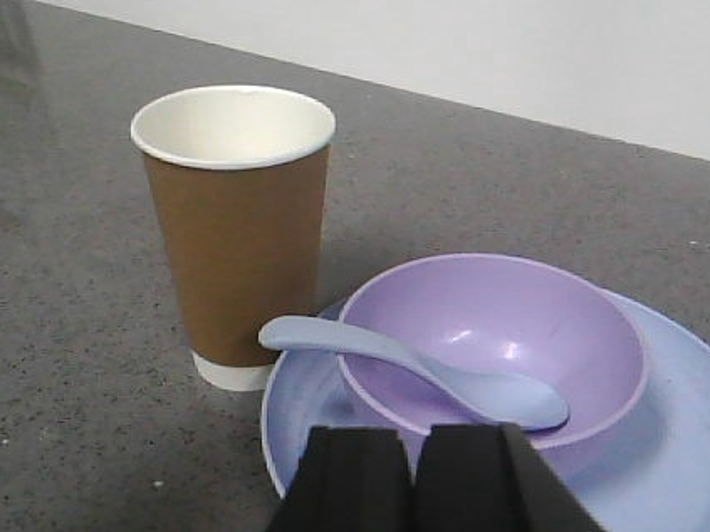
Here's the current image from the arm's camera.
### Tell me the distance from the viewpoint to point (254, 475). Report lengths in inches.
Maybe 14.6 in.

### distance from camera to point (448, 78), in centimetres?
The depth is 75.1 cm.

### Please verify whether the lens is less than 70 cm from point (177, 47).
no

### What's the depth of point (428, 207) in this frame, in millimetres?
583 mm, roughly.

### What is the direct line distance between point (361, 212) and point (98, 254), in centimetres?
It's about 17.2 cm.

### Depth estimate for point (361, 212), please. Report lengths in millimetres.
The depth is 575 mm.

